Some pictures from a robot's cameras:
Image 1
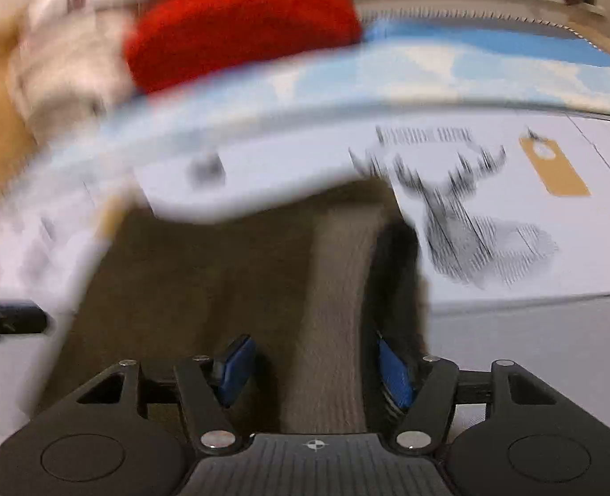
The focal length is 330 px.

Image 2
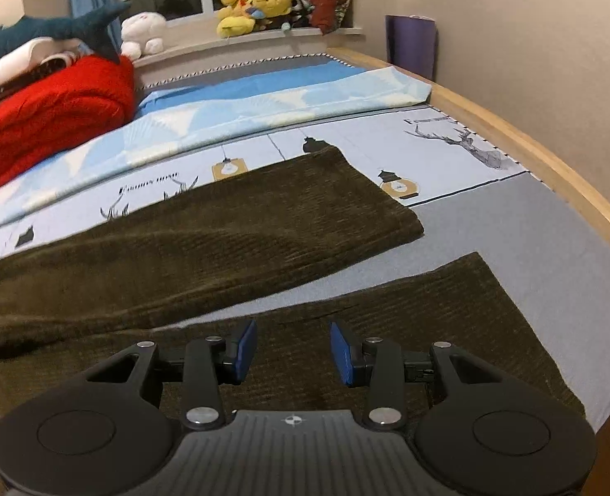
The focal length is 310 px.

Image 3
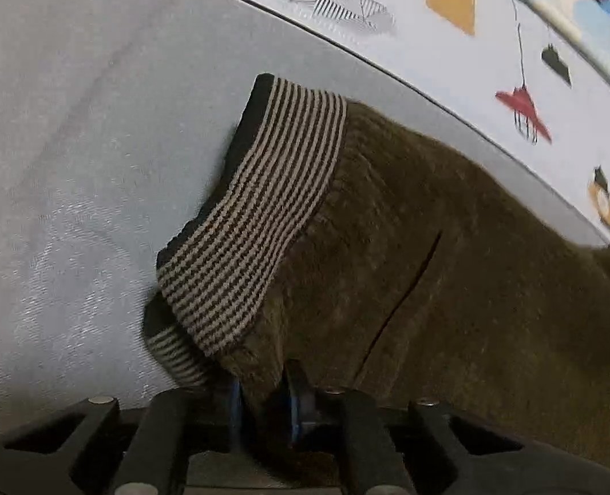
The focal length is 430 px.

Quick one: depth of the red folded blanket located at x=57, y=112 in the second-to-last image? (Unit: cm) The depth is 57.7 centimetres.
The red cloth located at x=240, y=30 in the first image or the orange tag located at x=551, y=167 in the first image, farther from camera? The red cloth is more distant.
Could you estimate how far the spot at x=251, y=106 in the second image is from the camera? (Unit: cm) The camera is 72.7 centimetres from the spot at x=251, y=106 in the second image.
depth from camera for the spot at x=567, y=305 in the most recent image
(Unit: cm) Around 26.9 centimetres.
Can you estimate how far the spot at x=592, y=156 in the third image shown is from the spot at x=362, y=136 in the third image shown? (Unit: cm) The distance is about 36.8 centimetres.
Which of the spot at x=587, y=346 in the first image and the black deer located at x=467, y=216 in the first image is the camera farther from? The black deer located at x=467, y=216 in the first image lies farther out.
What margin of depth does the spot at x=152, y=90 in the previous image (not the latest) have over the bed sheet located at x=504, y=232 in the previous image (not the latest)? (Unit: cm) About 59.4 centimetres.
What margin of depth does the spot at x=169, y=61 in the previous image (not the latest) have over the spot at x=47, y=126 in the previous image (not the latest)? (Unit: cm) 42.8 centimetres, approximately.
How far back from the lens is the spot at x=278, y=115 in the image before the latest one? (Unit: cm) That's 66.4 centimetres.
